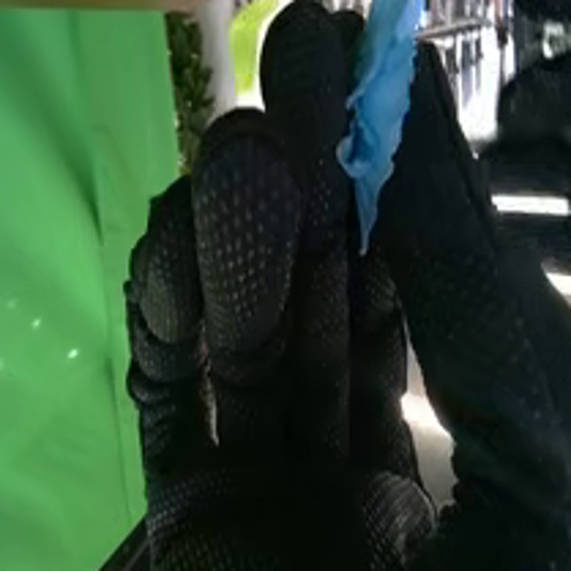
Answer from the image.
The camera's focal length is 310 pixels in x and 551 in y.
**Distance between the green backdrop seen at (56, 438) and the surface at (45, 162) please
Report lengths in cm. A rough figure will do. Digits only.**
53

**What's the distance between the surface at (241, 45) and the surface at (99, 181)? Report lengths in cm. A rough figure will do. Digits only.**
150

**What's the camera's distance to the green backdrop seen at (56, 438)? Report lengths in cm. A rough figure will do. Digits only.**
105

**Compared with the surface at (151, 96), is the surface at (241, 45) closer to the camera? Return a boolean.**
False

